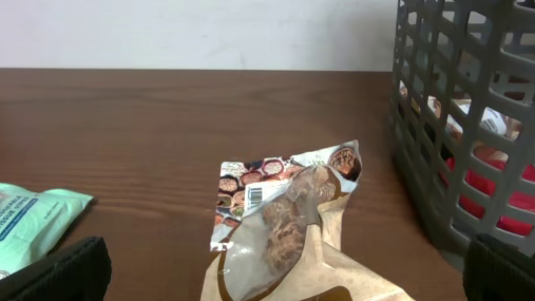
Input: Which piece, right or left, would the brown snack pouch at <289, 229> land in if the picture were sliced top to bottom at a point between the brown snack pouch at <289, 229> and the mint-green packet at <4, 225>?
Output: Right
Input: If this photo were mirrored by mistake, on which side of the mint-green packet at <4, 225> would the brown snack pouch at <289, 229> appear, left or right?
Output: Left
